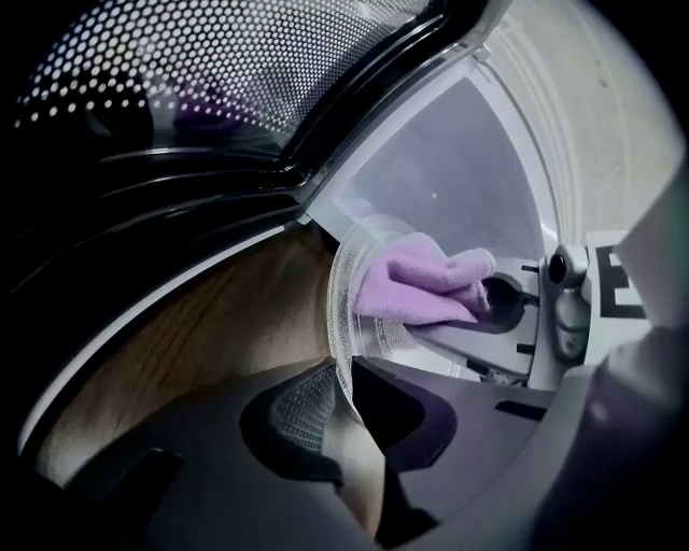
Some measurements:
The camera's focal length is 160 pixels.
(1) Is the cloth located at (415, 285) less than 22 cm out from the lens?
Solution: yep
(2) So how far away from us is the surface at (464, 213) in this picture, in centimeters? Number only.
Solution: 34.0
(3) How far from the camera would you say the surface at (283, 328) is, in centimeters? Number only.
Solution: 10.3
